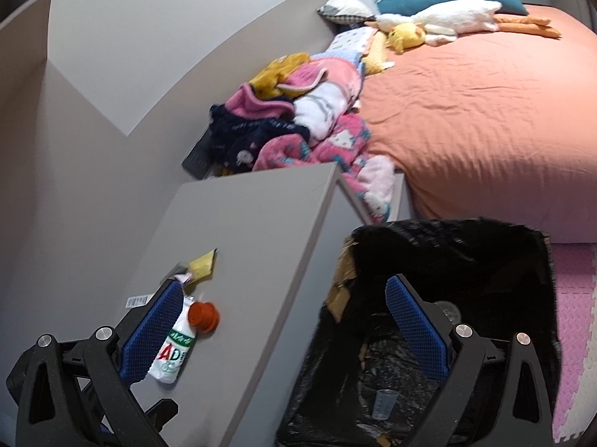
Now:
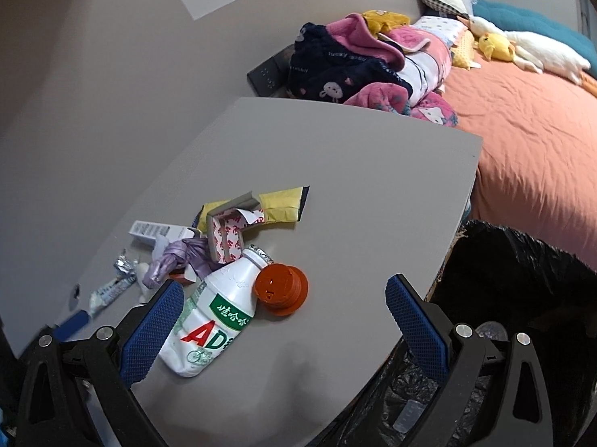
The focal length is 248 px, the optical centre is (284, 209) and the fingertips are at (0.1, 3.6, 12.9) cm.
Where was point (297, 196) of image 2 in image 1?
[210, 257]
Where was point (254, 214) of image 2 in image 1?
[186, 275]
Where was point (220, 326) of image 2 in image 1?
[175, 345]
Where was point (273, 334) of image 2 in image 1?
[208, 345]
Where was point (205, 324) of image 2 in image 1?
[167, 346]
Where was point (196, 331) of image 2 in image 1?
[163, 351]
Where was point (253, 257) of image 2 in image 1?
[185, 302]
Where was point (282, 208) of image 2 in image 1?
[202, 267]
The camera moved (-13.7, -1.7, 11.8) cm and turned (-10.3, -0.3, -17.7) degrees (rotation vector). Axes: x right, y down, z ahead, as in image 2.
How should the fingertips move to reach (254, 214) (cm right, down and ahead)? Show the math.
Match in image 1: (186, 275)
Lens distortion: too large to triangulate
Depth ≈ 25.3 cm
Right of the camera = (x − centre x) × depth / focal length = (254 − 284) × 25.3 / 248 = -3.1 cm
Down from the camera = (y − centre y) × depth / focal length = (214 − 209) × 25.3 / 248 = 0.5 cm
From the fingertips = (right, down, depth) − fingertips = (-3.1, 0.5, 25.3) − (0.1, 3.6, 12.9) = (-3.2, -3.1, 12.4) cm
Would closing now pinch that exact spot? no
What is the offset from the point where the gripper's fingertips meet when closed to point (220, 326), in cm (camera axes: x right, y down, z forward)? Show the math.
Match in image 1: (175, 345)
Lens distortion: too large to triangulate
Depth ≈ 18.7 cm
Right of the camera ≈ -5.3 cm
Down from the camera ≈ 9.8 cm
From the fingertips = (right, down, depth) − fingertips = (-5.3, 9.8, 18.7) − (0.1, 3.6, 12.9) = (-5.4, 6.2, 5.8) cm
Would closing now pinch that exact spot? no
